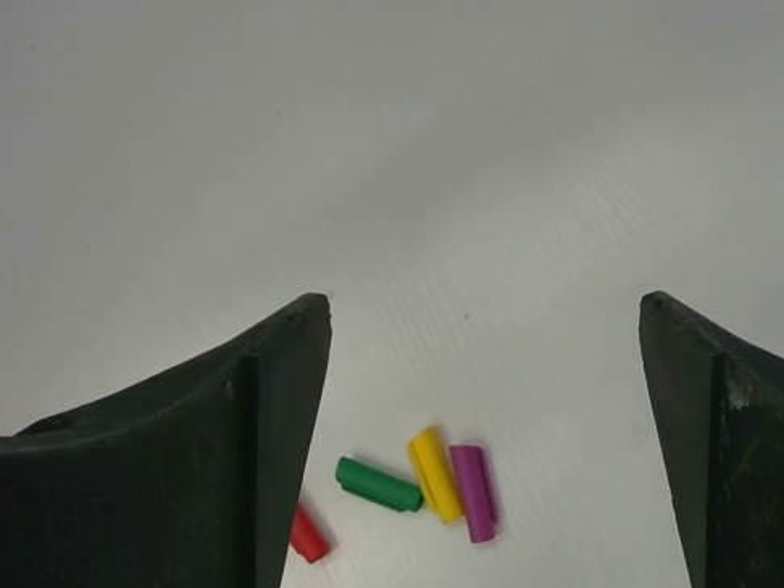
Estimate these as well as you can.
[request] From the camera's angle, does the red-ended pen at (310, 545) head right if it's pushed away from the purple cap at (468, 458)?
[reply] No
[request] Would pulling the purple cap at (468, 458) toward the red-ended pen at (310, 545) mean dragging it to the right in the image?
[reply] No
